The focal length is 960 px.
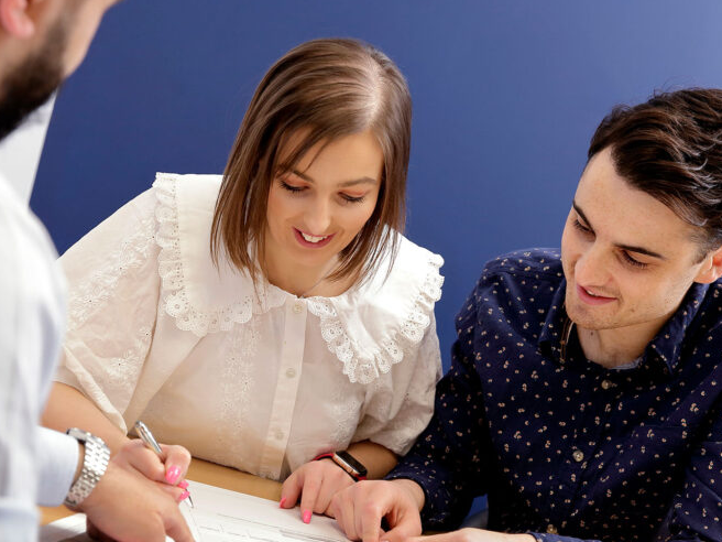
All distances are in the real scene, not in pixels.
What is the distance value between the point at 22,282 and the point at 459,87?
1.78 m

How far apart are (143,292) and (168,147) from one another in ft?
2.19

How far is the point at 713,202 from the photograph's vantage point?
1445 mm

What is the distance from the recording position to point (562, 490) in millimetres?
1577

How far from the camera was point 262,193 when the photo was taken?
1.56m

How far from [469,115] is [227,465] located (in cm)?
100

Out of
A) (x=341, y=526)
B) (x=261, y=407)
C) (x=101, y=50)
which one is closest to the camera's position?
(x=341, y=526)

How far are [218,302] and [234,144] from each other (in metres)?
0.26

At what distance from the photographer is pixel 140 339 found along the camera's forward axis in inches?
61.7

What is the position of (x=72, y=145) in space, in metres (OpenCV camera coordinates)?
(-0.64, -0.28, 2.13)

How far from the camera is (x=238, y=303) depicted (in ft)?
5.30

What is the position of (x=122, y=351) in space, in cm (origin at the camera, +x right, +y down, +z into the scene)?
(-39, 13, 156)

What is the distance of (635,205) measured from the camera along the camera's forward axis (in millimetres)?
1453

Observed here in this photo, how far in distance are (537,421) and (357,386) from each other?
0.32 metres

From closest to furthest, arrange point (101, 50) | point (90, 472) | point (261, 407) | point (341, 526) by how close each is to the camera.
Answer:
point (90, 472)
point (341, 526)
point (261, 407)
point (101, 50)

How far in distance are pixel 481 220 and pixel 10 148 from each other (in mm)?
1071

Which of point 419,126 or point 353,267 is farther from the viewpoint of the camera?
point 419,126

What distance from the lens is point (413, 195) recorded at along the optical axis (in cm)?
222

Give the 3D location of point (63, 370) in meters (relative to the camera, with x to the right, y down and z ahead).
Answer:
(-0.47, 0.16, 1.51)

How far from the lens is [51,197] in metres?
2.14

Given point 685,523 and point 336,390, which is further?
point 336,390

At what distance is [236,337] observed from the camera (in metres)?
1.63

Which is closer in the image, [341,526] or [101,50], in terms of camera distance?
[341,526]
